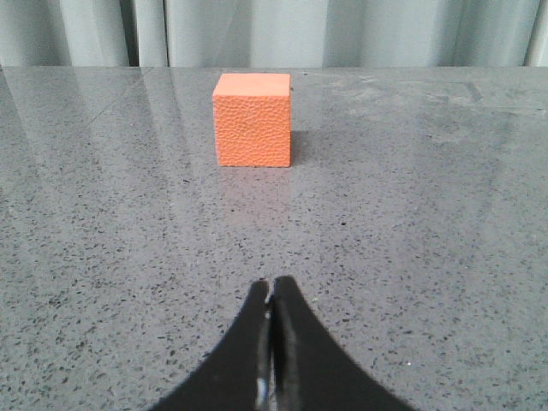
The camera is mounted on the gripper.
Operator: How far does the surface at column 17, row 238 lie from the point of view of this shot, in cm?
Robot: 26.1 centimetres.
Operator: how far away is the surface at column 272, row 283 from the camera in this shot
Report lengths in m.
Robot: 0.212 metres.
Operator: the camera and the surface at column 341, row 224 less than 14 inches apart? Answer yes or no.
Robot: Yes.
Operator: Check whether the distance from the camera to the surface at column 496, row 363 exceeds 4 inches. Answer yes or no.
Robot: Yes.
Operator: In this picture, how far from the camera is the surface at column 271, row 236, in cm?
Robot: 26.1 centimetres.
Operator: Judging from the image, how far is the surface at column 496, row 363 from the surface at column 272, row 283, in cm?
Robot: 10.3 centimetres.
